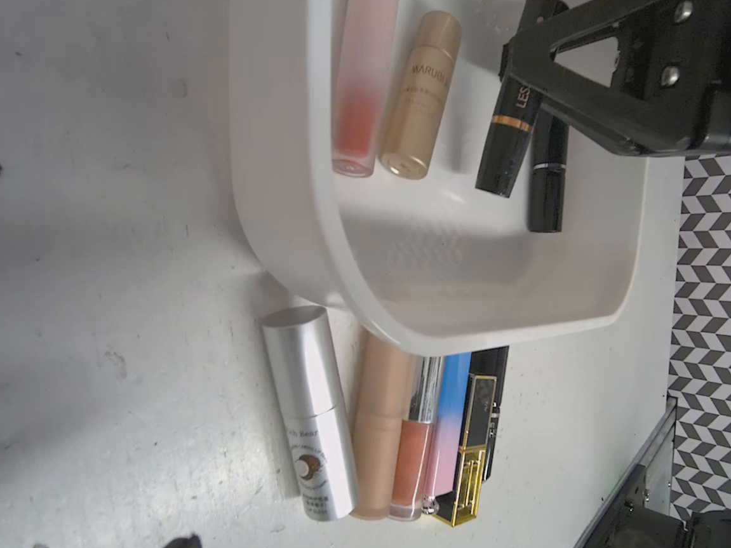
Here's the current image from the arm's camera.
1. In a sideways sweep starting at the far left edge of the camera view, does the gripper line up with the black lipstick before or after its current spot?
after
2. A curtain drawn sideways across the camera's view hides the black lipstick sooner than the silver tube at pixel (314, 416). Was it drawn from the right or left?
right
